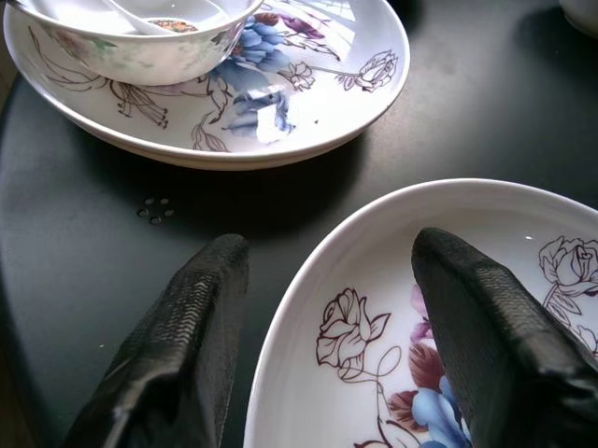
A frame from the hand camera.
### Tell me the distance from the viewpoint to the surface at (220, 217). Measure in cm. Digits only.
18.0

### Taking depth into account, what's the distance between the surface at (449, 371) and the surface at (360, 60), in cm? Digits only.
20.9

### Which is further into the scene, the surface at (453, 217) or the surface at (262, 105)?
surface at (262, 105)

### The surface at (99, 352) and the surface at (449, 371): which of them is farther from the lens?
surface at (99, 352)

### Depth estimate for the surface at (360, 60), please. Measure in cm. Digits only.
24.2

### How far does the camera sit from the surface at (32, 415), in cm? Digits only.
13.0

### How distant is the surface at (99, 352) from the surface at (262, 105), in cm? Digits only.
14.9

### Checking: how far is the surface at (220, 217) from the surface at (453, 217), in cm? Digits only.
10.7

